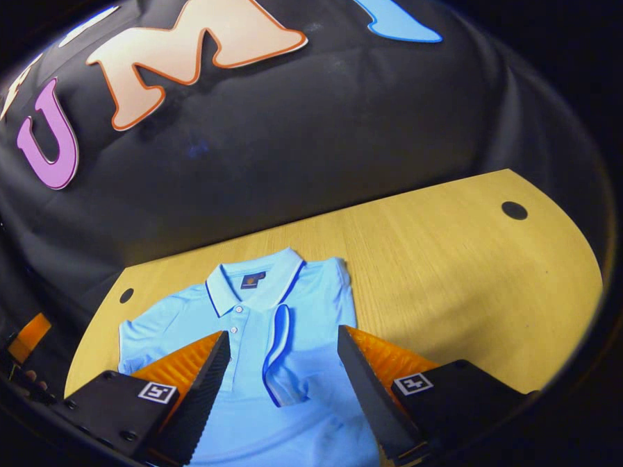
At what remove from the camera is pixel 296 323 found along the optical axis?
0.835ft

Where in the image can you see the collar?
[251, 284]

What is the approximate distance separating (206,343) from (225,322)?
19.2cm

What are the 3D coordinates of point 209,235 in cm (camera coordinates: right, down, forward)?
(-21.8, 0.5, 44.1)

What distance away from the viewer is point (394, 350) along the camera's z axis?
10.4 cm

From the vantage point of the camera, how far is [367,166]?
37.1 cm

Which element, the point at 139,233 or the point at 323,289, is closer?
the point at 323,289

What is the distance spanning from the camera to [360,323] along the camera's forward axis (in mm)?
237

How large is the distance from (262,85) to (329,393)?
1.473ft

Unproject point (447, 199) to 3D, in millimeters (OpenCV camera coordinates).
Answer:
(265, -74, 366)

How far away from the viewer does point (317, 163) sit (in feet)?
1.177

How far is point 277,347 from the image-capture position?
0.223 meters

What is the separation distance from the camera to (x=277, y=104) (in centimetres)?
28.1

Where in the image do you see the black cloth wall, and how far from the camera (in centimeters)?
(321, 135), 32.5 centimeters

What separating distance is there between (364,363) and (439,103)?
17.96 inches

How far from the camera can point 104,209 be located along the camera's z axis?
1.078ft

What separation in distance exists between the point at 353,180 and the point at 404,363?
35.4 centimetres

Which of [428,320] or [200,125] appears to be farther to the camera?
[200,125]

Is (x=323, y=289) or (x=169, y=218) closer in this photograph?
(x=323, y=289)
